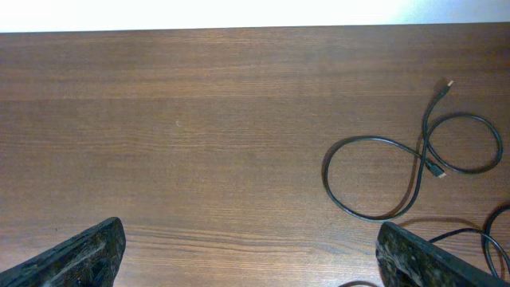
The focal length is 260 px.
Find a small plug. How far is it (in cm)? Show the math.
Location: (434, 168)
Endpoints: (426, 160), (442, 176)
Size in the image = √((442 - 426)² + (176 - 160)²) = 23 px
True size ≈ 3.7 cm
Depth = focal length · true size / size in the image = 260 · 3.7 / 23 = 41.8 cm
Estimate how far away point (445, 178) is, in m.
0.441
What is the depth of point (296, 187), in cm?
45.1
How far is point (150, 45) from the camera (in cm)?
52.0
